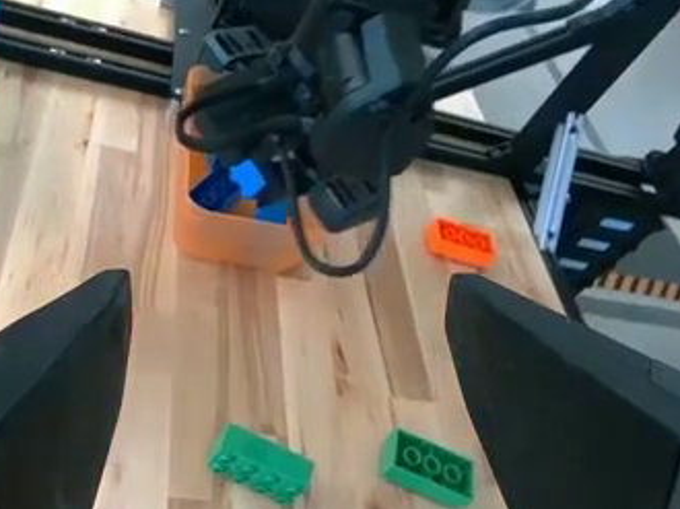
With left and right reversed by mistake, which of the green block located at (423, 468) or the blue block located at (244, 174) would be picked as 'the one on the left'? Answer in JSON.
Answer: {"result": "the green block"}
To pass between the blue block located at (244, 174) and the green block located at (423, 468) without going around either, which side of the blue block located at (244, 174) should the fingers skim past, right or left? Answer in JSON.
Answer: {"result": "right"}
